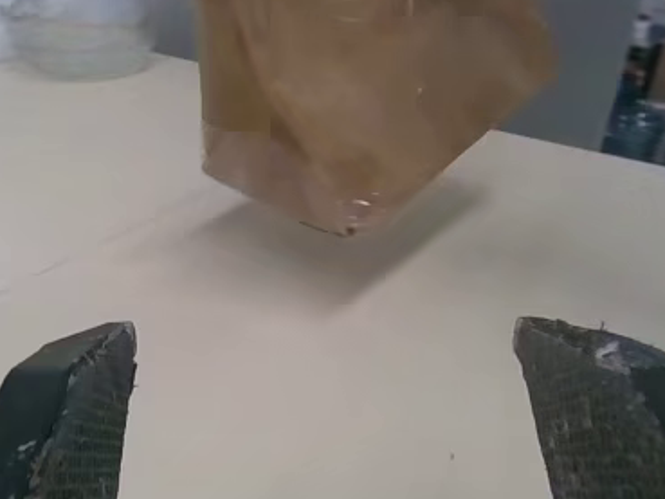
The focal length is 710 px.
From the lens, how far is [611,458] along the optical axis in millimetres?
78

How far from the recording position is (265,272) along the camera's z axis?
0.383 m

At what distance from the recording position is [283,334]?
0.334 metres

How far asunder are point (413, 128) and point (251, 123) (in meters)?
0.078

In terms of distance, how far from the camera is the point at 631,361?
8.0cm

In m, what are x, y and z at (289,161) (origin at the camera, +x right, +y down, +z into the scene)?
(-0.020, -0.039, 0.322)

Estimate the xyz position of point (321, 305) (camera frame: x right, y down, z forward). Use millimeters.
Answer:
(-6, 29, 358)

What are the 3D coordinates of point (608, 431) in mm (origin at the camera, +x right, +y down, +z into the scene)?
(30, 20, 78)

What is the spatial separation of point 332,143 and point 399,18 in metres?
0.072

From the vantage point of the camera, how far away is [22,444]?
64 mm

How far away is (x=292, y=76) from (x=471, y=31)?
111 mm

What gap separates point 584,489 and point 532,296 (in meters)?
0.309

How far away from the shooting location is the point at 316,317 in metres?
0.348

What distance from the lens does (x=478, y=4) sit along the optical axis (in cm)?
37.3

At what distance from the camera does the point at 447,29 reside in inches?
14.17

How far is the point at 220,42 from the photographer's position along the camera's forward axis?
31.2cm

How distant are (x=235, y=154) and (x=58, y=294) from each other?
0.376 feet
